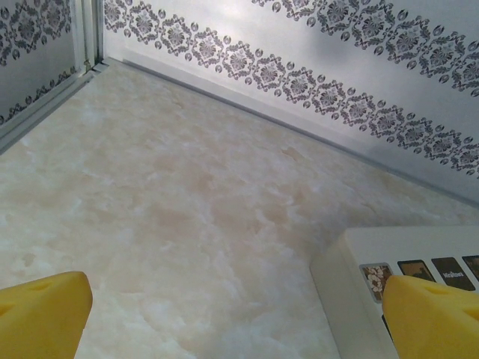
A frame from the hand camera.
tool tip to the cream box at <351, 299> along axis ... 14.8 cm
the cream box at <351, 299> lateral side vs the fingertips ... right
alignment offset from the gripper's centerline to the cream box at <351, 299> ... right: 11.8 cm; down: 16.7 cm
